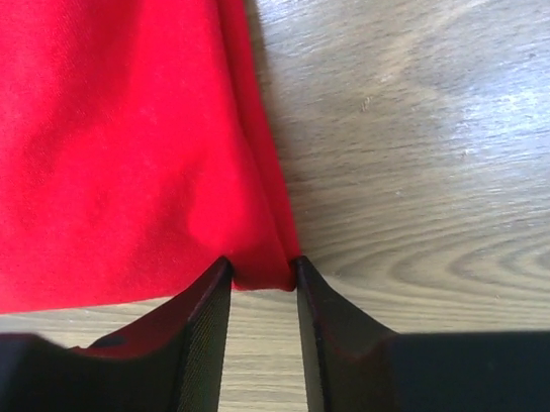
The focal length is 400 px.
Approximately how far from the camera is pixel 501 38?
0.327ft

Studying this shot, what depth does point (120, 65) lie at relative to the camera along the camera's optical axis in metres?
0.11

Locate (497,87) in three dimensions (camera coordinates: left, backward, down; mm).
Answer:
(-60, -105, -32)

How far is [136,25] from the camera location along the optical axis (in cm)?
10.7

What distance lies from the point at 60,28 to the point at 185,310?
0.265ft

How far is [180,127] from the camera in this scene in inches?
4.69

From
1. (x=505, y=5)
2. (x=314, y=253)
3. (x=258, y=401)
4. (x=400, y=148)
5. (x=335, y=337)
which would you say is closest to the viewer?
(x=335, y=337)

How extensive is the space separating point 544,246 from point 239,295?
0.11 m

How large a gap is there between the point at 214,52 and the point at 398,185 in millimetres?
68

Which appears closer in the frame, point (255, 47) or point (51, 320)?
point (255, 47)

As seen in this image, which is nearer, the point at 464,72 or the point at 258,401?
the point at 464,72

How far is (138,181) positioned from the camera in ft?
0.43

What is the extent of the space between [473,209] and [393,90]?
0.150 ft

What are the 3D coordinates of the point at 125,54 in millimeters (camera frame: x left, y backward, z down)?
(42, -111, -42)

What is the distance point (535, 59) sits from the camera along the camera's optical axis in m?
0.10

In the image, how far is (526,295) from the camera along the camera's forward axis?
133mm

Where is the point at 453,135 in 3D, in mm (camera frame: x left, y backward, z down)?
(-52, -114, -20)

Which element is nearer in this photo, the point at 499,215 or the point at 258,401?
the point at 499,215

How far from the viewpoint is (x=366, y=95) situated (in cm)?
11.5

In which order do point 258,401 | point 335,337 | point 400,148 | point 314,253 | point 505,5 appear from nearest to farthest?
point 335,337, point 505,5, point 400,148, point 314,253, point 258,401

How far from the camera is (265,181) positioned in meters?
0.13

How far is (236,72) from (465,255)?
9.5cm

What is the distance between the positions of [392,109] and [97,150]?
0.303ft
